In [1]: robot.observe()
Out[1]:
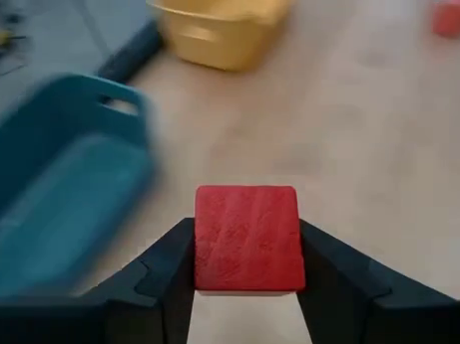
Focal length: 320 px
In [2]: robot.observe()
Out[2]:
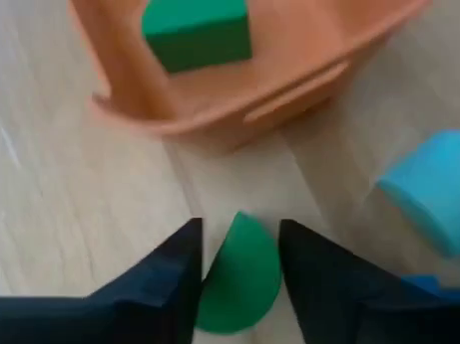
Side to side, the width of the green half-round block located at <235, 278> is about 0.022 metres.
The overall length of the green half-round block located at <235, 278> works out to 0.036 metres.
